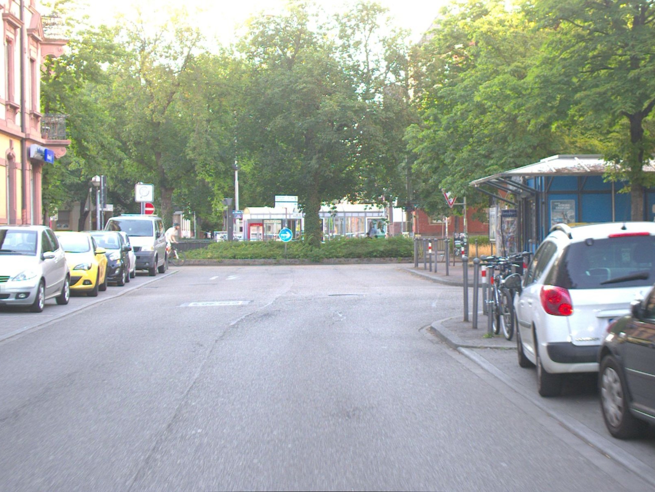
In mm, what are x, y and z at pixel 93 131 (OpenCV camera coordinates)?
(-9083, -4419, 54449)

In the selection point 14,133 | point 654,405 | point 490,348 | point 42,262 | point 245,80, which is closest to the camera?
point 654,405

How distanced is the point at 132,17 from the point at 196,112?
10.5 m

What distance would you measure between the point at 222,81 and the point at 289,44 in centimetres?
391

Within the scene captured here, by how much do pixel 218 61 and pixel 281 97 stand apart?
4067 mm

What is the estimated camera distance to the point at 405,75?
63004 mm

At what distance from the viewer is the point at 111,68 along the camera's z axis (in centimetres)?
5446

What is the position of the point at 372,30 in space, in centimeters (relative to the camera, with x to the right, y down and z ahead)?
(203, -964, 6321)

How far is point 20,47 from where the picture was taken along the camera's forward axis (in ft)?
149

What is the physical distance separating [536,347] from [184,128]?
50753 millimetres

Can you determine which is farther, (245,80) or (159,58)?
(245,80)

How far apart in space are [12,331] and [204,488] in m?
13.5

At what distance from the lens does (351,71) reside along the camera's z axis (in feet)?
208

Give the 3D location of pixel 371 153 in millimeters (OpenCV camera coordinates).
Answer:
(1939, -4031, 61961)

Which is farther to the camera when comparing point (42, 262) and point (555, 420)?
point (42, 262)

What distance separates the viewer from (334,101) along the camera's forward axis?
63108 millimetres

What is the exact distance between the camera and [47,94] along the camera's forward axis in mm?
49556

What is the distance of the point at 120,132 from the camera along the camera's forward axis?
209 ft

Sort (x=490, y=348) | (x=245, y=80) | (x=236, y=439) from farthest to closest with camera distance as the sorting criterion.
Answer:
(x=245, y=80), (x=490, y=348), (x=236, y=439)

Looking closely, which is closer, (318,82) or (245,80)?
(318,82)

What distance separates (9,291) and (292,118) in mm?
37356

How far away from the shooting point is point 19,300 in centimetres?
2497

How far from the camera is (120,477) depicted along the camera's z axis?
8.64 m
